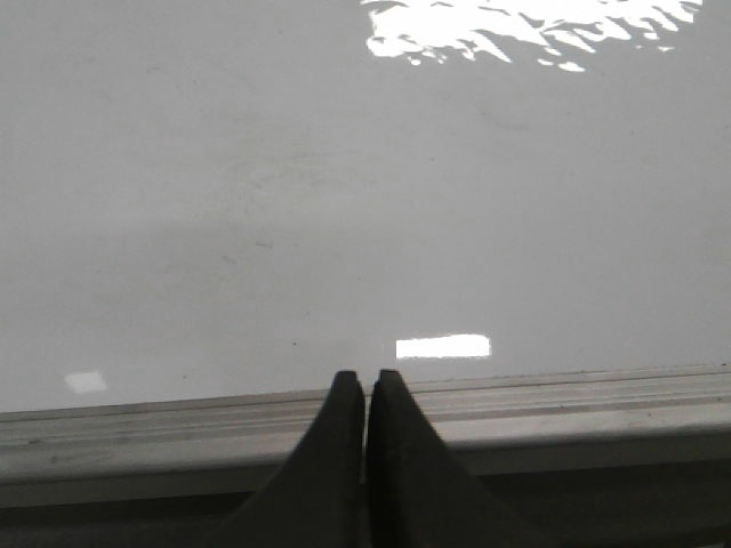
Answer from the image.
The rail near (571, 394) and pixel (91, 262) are 15 cm apart.
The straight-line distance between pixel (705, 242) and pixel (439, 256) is 8 cm.
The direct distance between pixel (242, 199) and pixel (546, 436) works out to 12 cm.
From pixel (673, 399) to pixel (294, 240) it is 13 cm.
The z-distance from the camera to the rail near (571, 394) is 17 cm.
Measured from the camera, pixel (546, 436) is 17 cm away.
